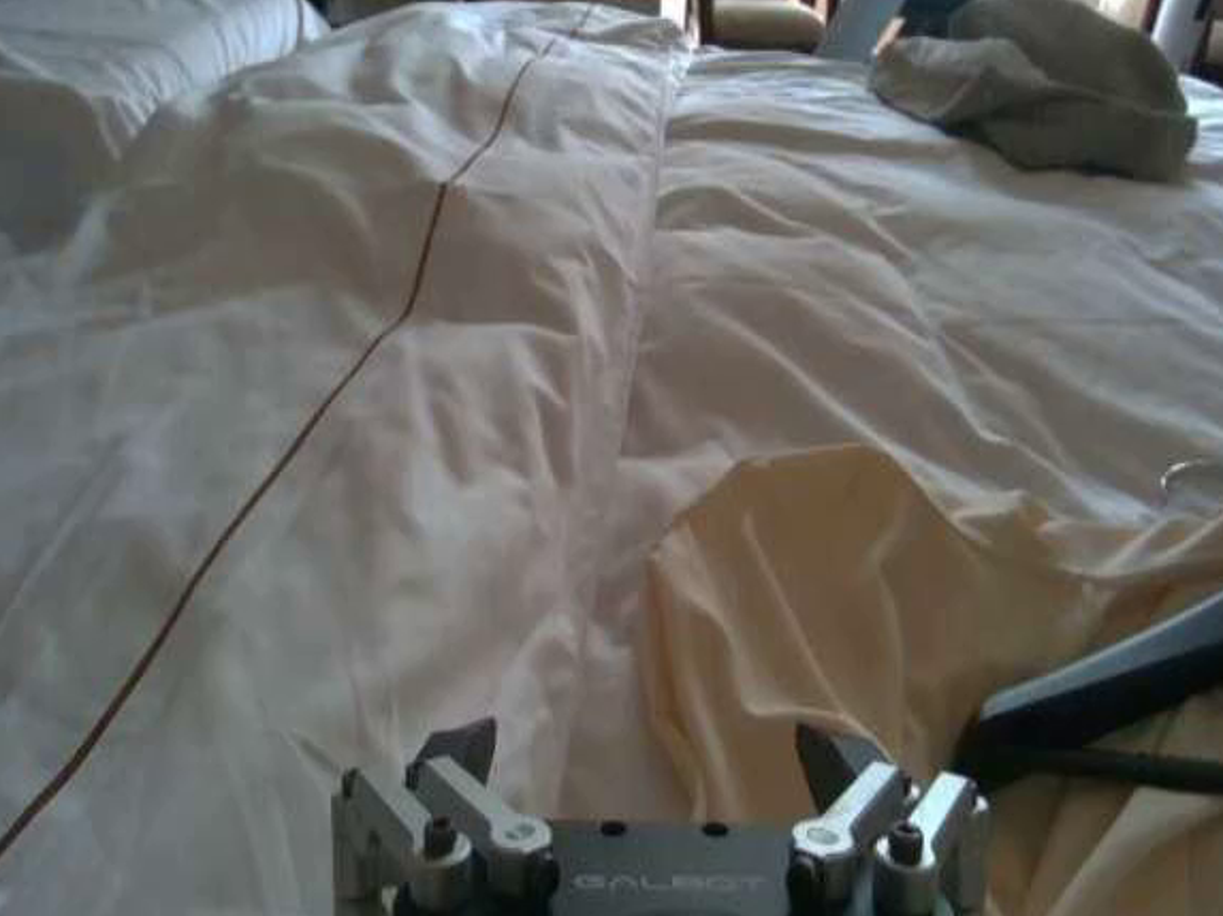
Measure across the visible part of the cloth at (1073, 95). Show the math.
Real size ≈ 39.8 cm
Edges: (951, 39), (1189, 149)
Size in pixels = √((1189 - 951)² + (149 - 39)²) = 262 px
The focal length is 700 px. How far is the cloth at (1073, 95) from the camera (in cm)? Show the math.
Depth = focal length · real size / size in pixels = 700 · 39.8 / 262 = 106.3 cm
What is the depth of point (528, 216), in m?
0.554
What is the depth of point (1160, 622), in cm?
35.9
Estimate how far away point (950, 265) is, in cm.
68.9
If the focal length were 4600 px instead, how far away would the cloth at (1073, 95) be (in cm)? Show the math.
Depth = focal length · real size / size in pixels = 4600 · 39.8 / 262 = 698.8 cm
